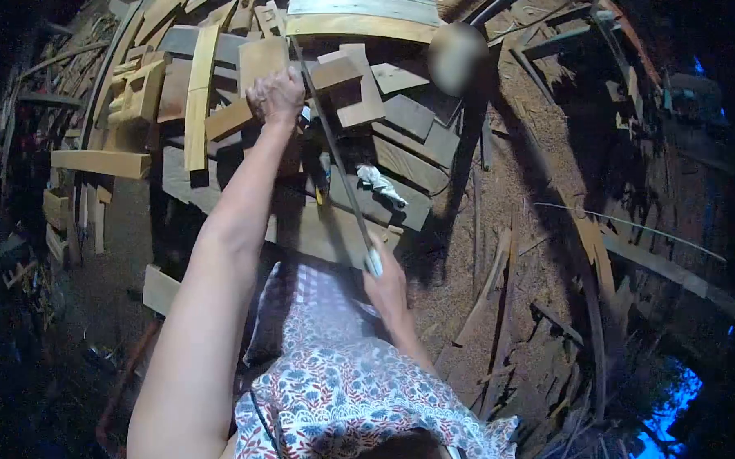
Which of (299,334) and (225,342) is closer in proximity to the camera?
(225,342)

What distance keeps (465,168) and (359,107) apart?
989 millimetres

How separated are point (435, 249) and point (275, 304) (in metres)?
0.981

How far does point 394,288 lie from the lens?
382mm

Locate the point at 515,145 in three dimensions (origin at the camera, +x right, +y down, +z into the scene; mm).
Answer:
(882, -505, 1252)

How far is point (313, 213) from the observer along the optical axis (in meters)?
0.496

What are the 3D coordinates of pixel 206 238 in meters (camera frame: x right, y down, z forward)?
(-0.148, 0.008, 0.198)

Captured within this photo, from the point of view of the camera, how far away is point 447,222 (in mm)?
1261

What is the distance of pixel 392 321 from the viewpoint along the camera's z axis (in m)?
0.369

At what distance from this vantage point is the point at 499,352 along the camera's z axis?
1317mm

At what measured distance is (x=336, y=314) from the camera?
43.2 centimetres

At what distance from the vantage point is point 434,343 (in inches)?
52.85

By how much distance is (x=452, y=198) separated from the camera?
1.234 m

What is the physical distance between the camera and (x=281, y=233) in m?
0.505

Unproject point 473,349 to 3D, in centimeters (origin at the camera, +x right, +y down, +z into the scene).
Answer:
(67.7, 75.2, 136.2)

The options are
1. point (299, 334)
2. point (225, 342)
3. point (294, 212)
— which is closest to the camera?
point (225, 342)

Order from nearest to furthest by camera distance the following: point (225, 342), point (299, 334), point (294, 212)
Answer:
point (225, 342), point (299, 334), point (294, 212)

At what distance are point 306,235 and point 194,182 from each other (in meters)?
0.272

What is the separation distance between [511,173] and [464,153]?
36.2 cm

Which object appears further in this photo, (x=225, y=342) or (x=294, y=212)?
(x=294, y=212)

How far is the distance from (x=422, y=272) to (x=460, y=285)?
30.6 centimetres

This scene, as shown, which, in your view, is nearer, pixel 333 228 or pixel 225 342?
pixel 225 342

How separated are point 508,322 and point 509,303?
13.1 centimetres
